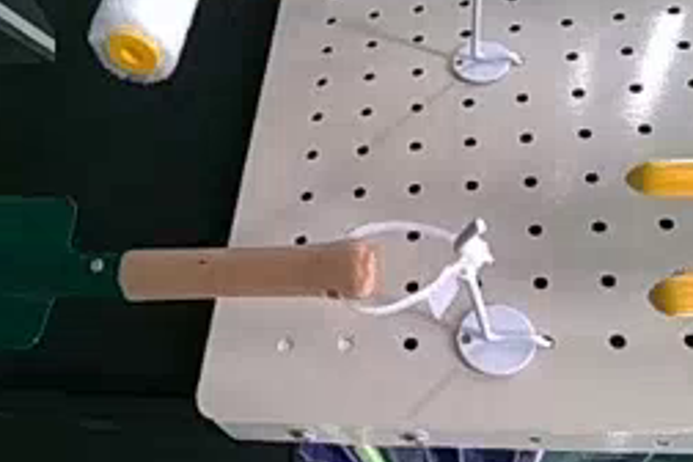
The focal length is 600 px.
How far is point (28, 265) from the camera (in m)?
0.217
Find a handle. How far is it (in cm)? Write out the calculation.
Location: (317, 270)
Edges: (247, 250), (247, 296)
Size in the image = 296 - 250 = 46 px
Actual size ≈ 1.5 cm
Depth = focal length · actual size / size in the image = 600 · 1.5 / 46 = 19.6 cm
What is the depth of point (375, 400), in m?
0.256
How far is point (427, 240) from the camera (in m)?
0.291
